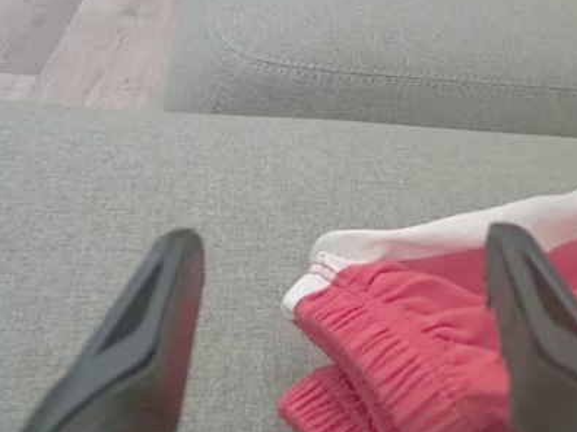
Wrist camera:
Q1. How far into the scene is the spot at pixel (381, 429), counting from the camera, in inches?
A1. 6.9 in

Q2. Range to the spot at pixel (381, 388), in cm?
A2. 16.8 cm

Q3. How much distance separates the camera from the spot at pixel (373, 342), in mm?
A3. 177 mm

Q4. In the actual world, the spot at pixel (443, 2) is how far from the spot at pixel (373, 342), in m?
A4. 0.506 m

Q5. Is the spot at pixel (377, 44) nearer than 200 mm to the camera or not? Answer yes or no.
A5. no

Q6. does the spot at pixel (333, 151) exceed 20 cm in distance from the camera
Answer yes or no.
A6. yes

